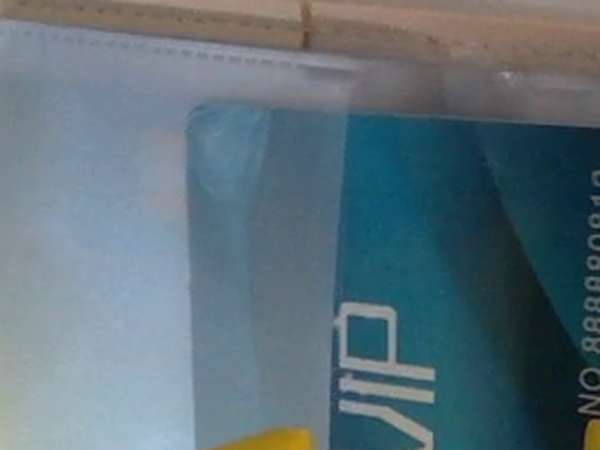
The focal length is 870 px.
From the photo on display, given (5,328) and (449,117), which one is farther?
(5,328)

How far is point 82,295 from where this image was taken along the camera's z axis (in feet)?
0.398

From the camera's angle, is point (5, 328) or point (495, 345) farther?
point (5, 328)

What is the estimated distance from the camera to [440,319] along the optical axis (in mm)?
95

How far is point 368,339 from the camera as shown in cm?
10.0

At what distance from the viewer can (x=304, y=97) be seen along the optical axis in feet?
0.322

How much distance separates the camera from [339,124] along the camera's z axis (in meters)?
0.096

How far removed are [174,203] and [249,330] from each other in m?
0.018

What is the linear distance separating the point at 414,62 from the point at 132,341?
0.171 feet

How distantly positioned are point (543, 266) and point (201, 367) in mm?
46

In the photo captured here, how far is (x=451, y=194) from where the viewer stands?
0.301ft

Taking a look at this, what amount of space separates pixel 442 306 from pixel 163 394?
4.2cm

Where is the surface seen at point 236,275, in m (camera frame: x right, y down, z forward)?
(-0.007, 0.006, 0.107)

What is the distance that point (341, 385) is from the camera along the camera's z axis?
10.3 centimetres

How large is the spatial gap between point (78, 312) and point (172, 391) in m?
0.018

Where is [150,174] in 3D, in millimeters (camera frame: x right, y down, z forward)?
(-18, -6, 111)

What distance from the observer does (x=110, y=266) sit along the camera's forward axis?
11.8 cm

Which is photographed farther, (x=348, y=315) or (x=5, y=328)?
(x=5, y=328)

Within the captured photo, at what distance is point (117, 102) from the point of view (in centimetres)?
11.1

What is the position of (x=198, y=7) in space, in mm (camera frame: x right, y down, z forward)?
(-13, -28, 114)

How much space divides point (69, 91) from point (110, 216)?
0.017 meters
